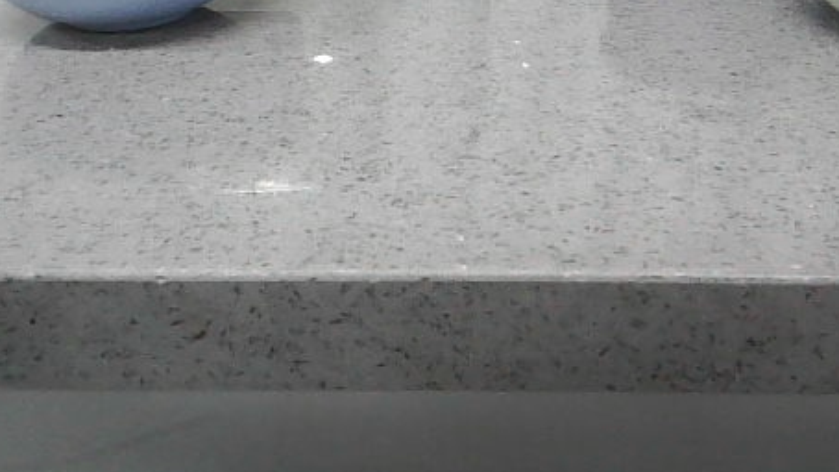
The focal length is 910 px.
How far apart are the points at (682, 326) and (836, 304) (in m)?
0.042
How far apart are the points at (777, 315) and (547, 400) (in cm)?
7.9
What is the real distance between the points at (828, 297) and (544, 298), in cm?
7.7
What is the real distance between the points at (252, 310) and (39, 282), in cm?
5.7
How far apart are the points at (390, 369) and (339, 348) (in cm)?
1.6
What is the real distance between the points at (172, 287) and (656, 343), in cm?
13.2
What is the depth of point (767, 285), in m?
0.244
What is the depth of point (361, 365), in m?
0.254
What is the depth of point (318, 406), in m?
0.284
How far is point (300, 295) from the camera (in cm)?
24.5
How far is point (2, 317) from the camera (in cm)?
24.8
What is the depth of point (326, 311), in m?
0.247
